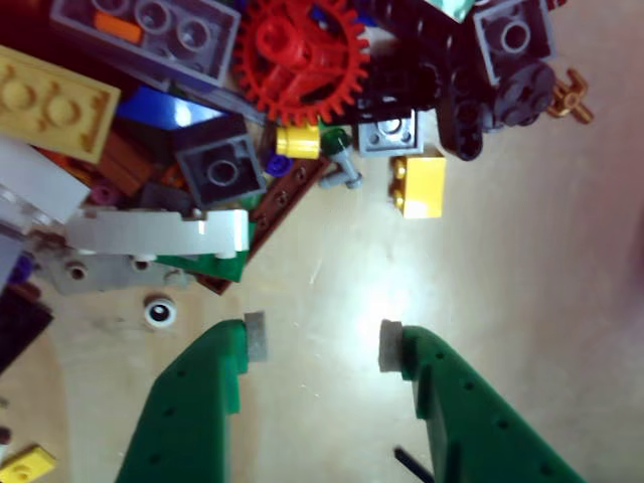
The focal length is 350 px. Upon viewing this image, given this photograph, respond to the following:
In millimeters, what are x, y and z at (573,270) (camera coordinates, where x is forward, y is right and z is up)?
(139, 101, -10)

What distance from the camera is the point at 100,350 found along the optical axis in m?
0.123

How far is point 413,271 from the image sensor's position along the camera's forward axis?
13.2 centimetres

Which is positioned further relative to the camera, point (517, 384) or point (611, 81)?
point (517, 384)

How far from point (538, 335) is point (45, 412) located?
201 mm

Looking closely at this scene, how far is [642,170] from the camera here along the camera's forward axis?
0.125 meters

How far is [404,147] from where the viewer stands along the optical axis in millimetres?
107

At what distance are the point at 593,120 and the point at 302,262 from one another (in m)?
0.110

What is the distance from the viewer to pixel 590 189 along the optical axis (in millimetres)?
127

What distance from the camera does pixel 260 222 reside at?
0.106 meters

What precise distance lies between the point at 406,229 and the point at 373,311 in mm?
35

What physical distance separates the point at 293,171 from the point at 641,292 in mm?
156

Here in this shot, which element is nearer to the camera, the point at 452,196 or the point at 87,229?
the point at 87,229

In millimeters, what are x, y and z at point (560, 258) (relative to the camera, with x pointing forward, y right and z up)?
(137, 94, -5)

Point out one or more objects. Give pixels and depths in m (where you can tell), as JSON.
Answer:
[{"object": "small yellow brick", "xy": [420, 185], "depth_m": 0.114}, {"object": "tan brick", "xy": [55, 101]}, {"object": "red gear", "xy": [299, 55]}]

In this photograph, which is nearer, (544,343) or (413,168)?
(413,168)

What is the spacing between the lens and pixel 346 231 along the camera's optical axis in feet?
0.401

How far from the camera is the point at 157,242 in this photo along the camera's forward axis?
0.285ft
